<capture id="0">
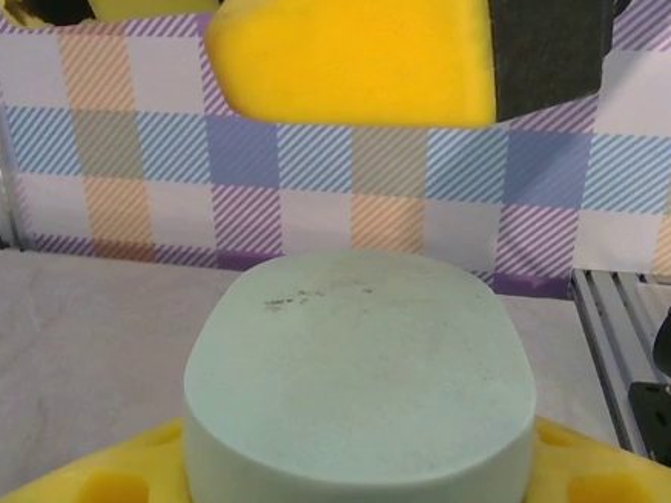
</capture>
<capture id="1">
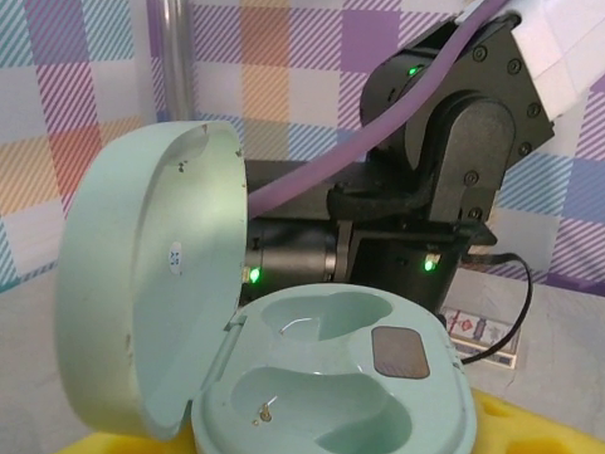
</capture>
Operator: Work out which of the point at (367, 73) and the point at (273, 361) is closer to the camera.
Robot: point at (273, 361)
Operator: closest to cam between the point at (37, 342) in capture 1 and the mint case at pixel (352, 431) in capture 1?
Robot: mint case at pixel (352, 431) in capture 1
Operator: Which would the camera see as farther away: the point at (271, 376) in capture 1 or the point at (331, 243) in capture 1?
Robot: point at (331, 243) in capture 1
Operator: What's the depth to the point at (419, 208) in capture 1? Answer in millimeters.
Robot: 210
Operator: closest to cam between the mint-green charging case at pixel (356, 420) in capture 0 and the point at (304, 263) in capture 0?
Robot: mint-green charging case at pixel (356, 420) in capture 0
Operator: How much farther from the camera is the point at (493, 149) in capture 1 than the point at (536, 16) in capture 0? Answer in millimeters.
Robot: 118
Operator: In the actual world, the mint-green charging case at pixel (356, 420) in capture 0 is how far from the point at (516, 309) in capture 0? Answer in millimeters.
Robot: 603
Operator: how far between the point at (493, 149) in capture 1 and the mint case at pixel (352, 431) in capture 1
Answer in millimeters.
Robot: 162
